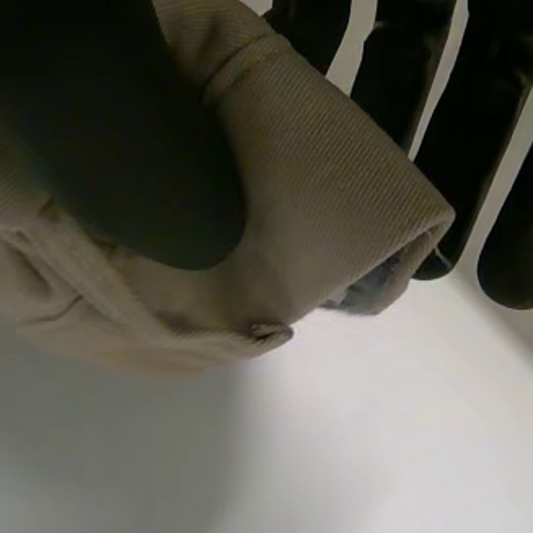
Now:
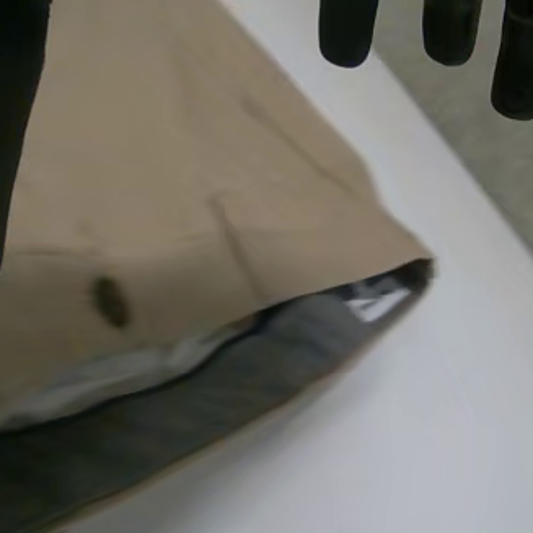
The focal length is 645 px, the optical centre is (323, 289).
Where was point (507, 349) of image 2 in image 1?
[504, 441]
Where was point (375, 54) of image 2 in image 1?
hidden
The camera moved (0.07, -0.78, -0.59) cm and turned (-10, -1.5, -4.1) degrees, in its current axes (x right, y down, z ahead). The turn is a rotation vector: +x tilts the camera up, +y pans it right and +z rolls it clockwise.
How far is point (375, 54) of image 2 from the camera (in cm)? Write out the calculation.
Match in image 1: hidden, so can't triangulate
Depth by eye: about 73.7 cm
